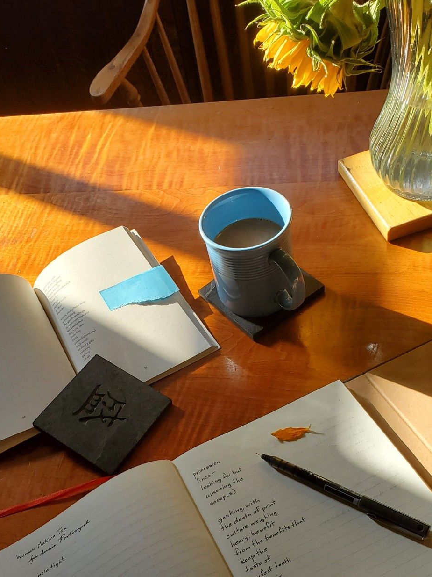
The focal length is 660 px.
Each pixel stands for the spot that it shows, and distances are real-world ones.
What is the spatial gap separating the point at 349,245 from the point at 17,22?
1664 millimetres

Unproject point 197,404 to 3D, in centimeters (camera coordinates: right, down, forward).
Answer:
(-2, 12, 68)

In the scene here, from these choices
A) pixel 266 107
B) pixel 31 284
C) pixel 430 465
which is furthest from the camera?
pixel 266 107

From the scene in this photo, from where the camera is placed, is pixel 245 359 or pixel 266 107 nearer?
pixel 245 359

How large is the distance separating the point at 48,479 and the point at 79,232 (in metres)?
0.37

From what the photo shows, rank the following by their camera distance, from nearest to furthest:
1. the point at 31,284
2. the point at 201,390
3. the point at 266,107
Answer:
the point at 201,390, the point at 31,284, the point at 266,107

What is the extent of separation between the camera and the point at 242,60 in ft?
4.86

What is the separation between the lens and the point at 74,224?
906mm

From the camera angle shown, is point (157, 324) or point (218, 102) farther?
point (218, 102)

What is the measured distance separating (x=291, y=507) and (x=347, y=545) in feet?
0.19

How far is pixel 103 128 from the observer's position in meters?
1.06

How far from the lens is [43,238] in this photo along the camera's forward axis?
893 millimetres

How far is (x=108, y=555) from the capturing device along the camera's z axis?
55 cm

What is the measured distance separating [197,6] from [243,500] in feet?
5.26

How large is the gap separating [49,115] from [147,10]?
24 cm

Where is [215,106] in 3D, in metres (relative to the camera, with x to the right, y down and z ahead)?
(0.00, -0.27, 1.05)

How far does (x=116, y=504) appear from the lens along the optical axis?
58 cm

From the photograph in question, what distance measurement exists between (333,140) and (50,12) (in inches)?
55.9

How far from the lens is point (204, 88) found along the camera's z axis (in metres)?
1.31

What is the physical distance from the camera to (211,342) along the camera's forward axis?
73 centimetres

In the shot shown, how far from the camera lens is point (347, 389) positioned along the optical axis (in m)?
0.65

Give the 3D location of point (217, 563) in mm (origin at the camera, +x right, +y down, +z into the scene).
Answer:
(2, 230, 536)

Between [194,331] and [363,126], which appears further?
[363,126]
